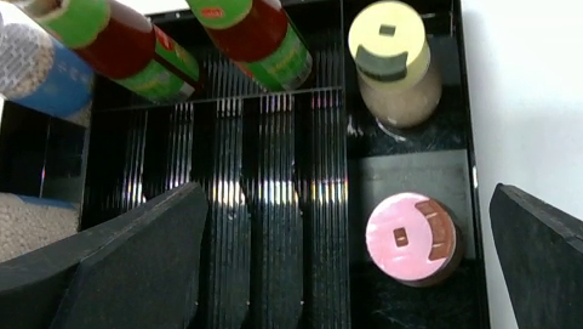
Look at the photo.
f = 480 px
Input: What's the along-axis gap between the gripper tips and the pink-capped bottle @ (410, 239)? A rough figure will do. Spell it out.
Output: forty millimetres
Input: Need the left-right offset of the yellow-capped bottle @ (392, 69) wrt the fingertips. A rough figure will do. Spell it out.
Output: right by twenty-seven millimetres
Input: If the gripper moves 200 millimetres in the direction it points, is it still short of the yellow-capped bottle @ (392, 69), or not?
Output: no
Input: Which way is the pink-capped bottle @ (410, 239) from the fingertips, left or right, and how far? A rough figure will do. Spell it out.
Output: right by thirty-five millimetres
